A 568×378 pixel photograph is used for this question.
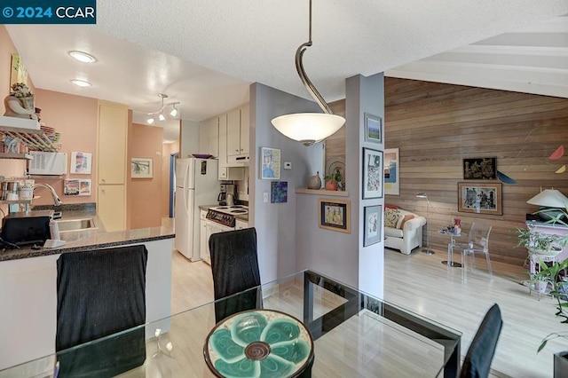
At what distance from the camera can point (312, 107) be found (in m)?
3.61

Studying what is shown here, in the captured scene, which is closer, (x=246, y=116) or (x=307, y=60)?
(x=307, y=60)

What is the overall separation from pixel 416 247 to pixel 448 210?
95cm

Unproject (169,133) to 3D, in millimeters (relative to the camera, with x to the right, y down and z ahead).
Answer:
(-2934, -1416, 6359)

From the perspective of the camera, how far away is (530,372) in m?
1.83

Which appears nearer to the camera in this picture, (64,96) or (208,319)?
(208,319)

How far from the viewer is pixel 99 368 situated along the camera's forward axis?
121 cm

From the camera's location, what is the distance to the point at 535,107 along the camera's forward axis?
3.89 meters

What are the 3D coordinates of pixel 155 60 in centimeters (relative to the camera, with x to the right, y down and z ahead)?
(-122, -122, 237)

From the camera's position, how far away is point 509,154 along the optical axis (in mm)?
4152

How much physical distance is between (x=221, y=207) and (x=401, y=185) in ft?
13.1

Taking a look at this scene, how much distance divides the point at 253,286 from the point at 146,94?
2.90 metres

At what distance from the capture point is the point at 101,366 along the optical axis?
1.22 metres

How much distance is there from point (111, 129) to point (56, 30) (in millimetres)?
1919

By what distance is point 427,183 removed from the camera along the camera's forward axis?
5.18 meters

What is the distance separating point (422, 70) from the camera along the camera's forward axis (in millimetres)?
3385

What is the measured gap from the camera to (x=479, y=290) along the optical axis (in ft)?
10.5

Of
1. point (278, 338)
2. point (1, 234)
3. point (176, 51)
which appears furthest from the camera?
point (176, 51)

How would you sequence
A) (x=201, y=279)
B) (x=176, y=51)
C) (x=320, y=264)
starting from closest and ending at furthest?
1. (x=176, y=51)
2. (x=320, y=264)
3. (x=201, y=279)

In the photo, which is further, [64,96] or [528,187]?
[528,187]

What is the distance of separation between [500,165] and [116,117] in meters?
6.22

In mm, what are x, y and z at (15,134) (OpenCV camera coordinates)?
(-1894, -385, 1758)

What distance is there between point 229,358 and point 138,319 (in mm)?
636
